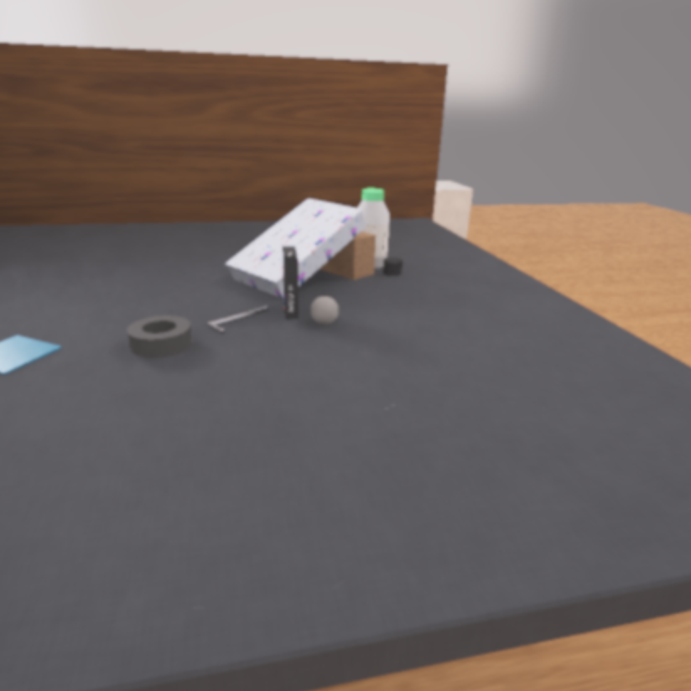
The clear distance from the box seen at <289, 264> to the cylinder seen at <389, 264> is 17.3 centimeters.
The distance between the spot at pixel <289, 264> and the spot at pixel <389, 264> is 21.5 centimeters.
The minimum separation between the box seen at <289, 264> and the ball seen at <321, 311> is 1.6 centimeters.
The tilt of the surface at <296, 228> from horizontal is 25°.
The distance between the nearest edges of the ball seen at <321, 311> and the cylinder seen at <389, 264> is 18.3 centimeters.
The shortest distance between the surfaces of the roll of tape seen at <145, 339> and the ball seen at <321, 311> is 12.6 centimeters.
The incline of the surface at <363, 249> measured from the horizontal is 90°.
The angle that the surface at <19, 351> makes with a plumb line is 90°.
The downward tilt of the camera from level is 25°.
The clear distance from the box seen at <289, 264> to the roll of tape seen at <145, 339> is 10.6 centimeters.
